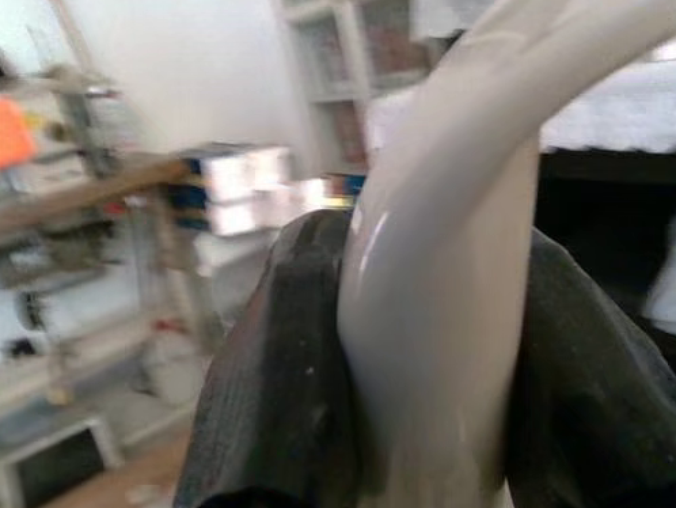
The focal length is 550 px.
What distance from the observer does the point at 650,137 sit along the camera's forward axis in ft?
2.349

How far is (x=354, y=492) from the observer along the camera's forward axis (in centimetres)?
6.2

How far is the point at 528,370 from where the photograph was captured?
6.1 centimetres

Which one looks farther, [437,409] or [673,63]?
[673,63]

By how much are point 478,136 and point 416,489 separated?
0.141ft

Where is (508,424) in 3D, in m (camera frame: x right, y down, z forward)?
(0.021, 0.021, 0.067)

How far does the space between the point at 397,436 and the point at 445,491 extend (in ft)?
0.037

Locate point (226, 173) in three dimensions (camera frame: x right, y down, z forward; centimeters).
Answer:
(-24.2, -17.6, 119.0)

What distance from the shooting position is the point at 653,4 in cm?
5.8

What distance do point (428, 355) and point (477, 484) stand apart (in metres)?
0.022

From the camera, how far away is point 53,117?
1.155 meters

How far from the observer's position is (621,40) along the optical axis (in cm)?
6.0

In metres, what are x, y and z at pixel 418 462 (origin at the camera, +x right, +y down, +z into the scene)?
(0.010, 0.025, 0.066)

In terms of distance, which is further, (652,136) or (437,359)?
(652,136)

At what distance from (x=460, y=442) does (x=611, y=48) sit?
1.90 inches

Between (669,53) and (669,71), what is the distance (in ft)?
0.194

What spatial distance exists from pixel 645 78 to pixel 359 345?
0.793 m

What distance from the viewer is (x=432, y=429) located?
0.209 feet

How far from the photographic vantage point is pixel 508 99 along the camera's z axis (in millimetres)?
62

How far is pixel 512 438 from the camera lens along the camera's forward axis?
0.068 metres
